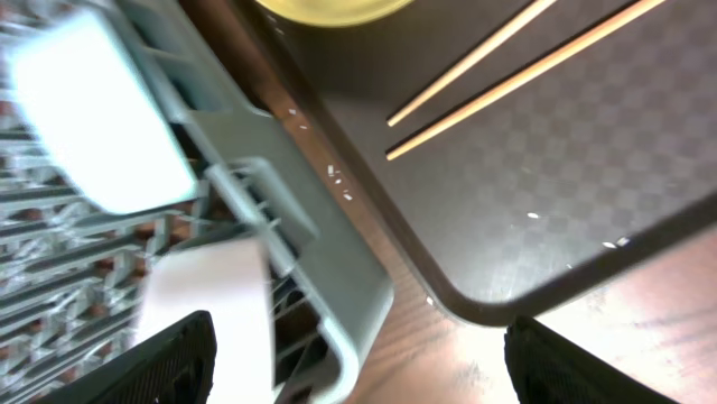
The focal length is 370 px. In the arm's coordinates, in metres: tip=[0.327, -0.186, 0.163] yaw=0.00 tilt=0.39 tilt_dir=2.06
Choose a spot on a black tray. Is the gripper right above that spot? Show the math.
Black tray: at (586, 153)
Spot straight below the gripper: (405, 222)
Error right in the image: about 0.115 m
Error up in the image: about 0.050 m
Image right, in the arm's axes = (cos(yaw), sin(yaw)) = (cos(0.00), sin(0.00)) = (1.000, 0.000)
Image up, in the arm's axes = (-sin(yaw), cos(yaw)) = (0.000, 1.000)
Move = error right * image right + error up * image up = 0.115 * (1.000, 0.000) + 0.050 * (0.000, 1.000) = (0.115, 0.050) m
Target = tip + move = (0.327, -0.186) + (0.115, 0.050) = (0.442, -0.136) m
Length of the move = sqrt(0.115^2 + 0.050^2) = 0.125 m
Lined up (within 0.02 m)? 0.125 >= 0.02, so no
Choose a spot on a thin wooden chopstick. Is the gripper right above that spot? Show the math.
Thin wooden chopstick: at (551, 57)
Spot straight below the gripper: (405, 222)
Error right in the image: about 0.090 m
Error up in the image: about 0.109 m
Image right, in the arm's axes = (cos(yaw), sin(yaw)) = (cos(0.00), sin(0.00)) = (1.000, 0.000)
Image up, in the arm's axes = (-sin(yaw), cos(yaw)) = (0.000, 1.000)
Move = error right * image right + error up * image up = 0.090 * (1.000, 0.000) + 0.109 * (0.000, 1.000) = (0.090, 0.109) m
Target = tip + move = (0.327, -0.186) + (0.090, 0.109) = (0.417, -0.077) m
Length of the move = sqrt(0.090^2 + 0.109^2) = 0.141 m
Lined up (within 0.02 m)? 0.141 >= 0.02, so no
